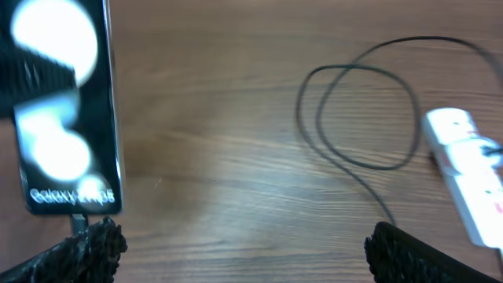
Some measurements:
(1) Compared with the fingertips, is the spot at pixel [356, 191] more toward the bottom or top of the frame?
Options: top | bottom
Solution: top
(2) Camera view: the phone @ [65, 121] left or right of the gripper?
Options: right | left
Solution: left
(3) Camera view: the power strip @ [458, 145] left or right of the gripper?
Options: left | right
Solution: right
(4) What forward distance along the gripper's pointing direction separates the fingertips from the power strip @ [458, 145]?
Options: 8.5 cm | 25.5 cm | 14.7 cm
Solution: 25.5 cm
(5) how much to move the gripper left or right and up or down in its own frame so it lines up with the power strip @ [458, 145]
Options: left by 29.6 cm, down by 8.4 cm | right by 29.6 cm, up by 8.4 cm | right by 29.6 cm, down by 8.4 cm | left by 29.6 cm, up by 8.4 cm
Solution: right by 29.6 cm, down by 8.4 cm
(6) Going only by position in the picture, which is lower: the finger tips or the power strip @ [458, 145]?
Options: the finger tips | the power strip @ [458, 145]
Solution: the finger tips
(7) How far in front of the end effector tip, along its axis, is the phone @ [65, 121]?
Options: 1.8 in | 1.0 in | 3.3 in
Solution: 3.3 in
